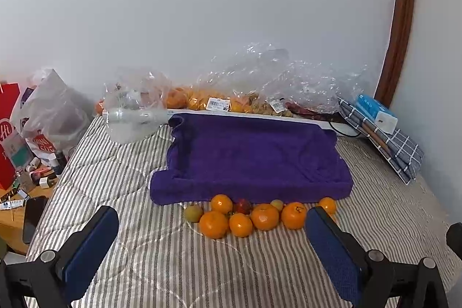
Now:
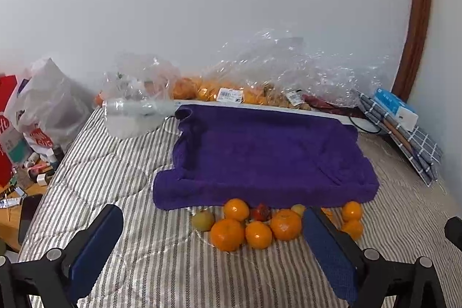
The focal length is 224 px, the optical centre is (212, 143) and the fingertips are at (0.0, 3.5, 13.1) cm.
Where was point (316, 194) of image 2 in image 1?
[293, 191]
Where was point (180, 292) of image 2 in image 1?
[174, 273]
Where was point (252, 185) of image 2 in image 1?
[237, 183]
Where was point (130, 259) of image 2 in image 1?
[131, 246]
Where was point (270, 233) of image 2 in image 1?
[251, 223]
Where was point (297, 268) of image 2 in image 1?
[275, 254]
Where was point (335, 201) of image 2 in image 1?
[311, 198]
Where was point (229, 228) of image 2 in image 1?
[214, 219]
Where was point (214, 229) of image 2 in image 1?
[202, 220]
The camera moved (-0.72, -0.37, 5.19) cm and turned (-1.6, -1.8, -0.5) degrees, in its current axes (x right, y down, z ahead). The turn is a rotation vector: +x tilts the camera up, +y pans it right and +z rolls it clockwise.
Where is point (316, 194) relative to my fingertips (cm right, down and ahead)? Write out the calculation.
Same point in image 1: (293, 191)
Lens distortion: too large to triangulate
Depth by eye ≈ 28.8 cm
Right of the camera ≈ 14.7 cm
Down from the camera ≈ 7.3 cm
Offset = (right, down, depth) − fingertips = (14.7, 7.3, 28.8) − (0.0, 3.5, 13.1) = (14.7, 3.8, 15.7) cm
Between the fingers? no
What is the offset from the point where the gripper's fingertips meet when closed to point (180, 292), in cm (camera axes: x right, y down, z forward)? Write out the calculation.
Same point in image 1: (174, 273)
Lens distortion: too large to triangulate
Depth by eye ≈ 20.1 cm
Right of the camera ≈ -3.5 cm
Down from the camera ≈ 16.1 cm
Offset = (right, down, depth) − fingertips = (-3.5, 16.1, 20.1) − (0.0, 3.5, 13.1) = (-3.5, 12.6, 7.0) cm
Between the fingers? no
